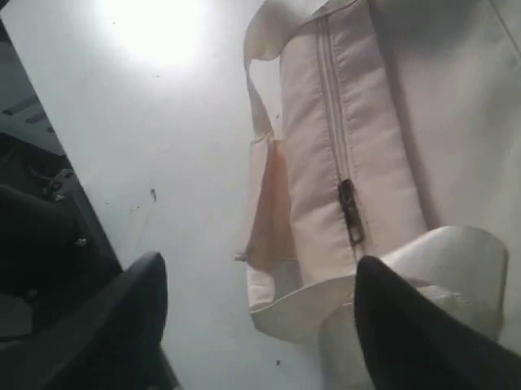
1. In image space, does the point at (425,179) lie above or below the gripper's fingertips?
Above.
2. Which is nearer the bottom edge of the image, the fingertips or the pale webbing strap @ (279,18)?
The fingertips.
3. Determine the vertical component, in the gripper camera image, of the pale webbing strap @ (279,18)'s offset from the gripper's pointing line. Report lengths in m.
Up by 0.079 m.
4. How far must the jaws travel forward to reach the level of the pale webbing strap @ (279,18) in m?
Approximately 0.220 m.
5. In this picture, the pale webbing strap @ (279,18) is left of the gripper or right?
Right.
